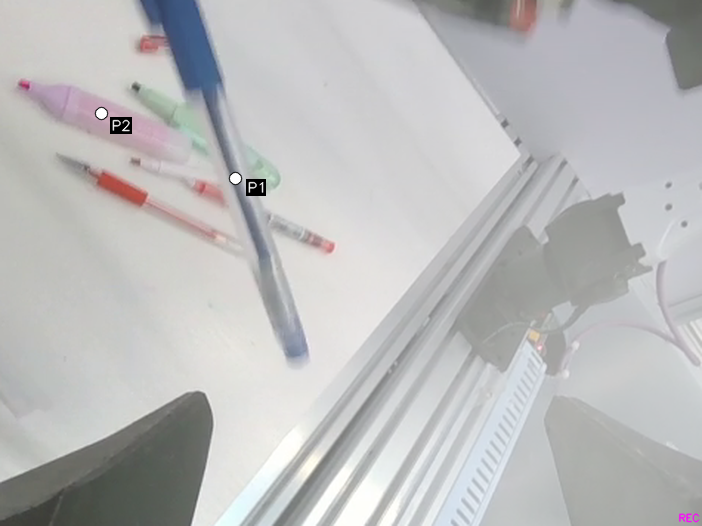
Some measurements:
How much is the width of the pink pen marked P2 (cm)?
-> 2.4 centimeters.
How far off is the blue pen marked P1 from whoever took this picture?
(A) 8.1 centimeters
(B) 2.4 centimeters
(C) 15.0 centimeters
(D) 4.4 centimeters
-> C
